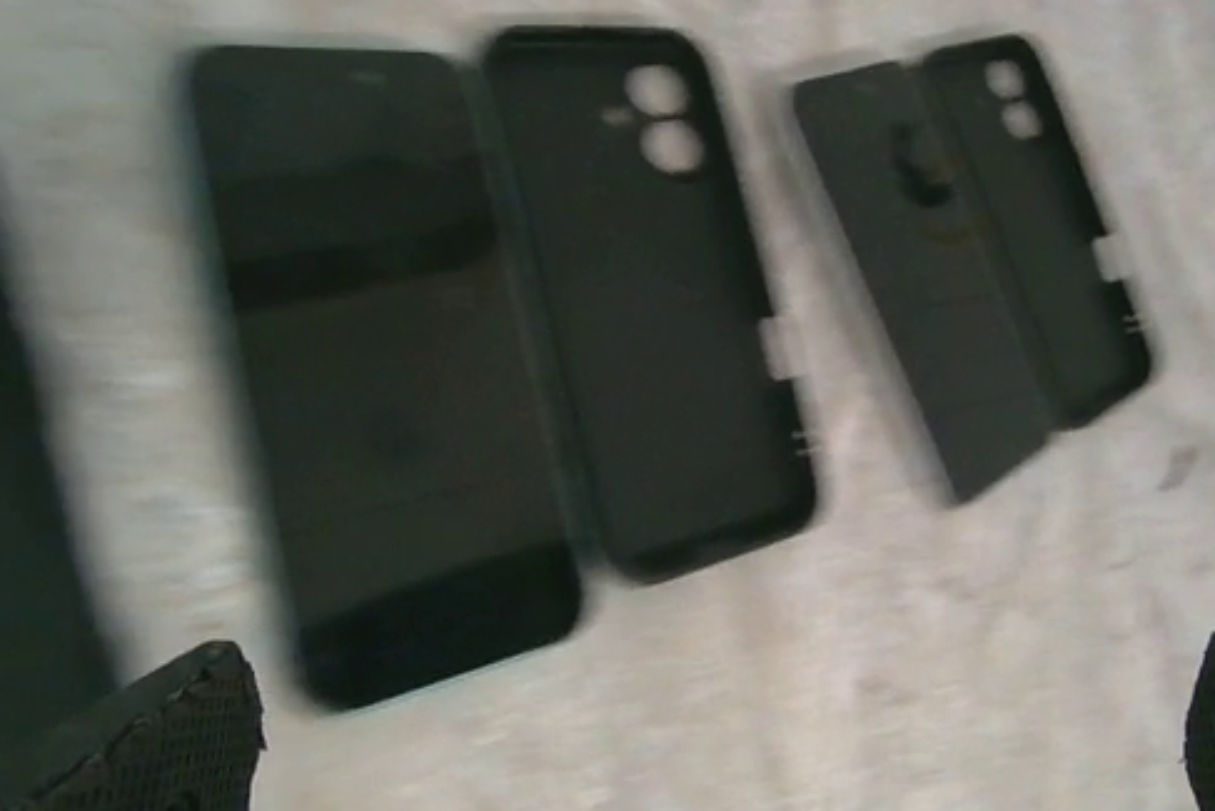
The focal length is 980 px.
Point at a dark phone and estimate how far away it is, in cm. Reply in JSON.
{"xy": [377, 378], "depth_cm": 21.6}
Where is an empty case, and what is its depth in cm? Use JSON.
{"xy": [639, 290], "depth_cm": 26.8}
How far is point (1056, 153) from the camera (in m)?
0.398
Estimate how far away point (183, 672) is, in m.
0.084
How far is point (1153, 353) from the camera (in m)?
0.405
